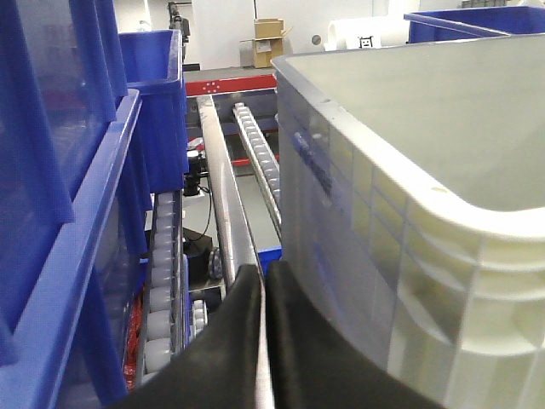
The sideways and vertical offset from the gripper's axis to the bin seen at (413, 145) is 157 mm right and 43 mm down.
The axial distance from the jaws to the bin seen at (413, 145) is 302 mm.
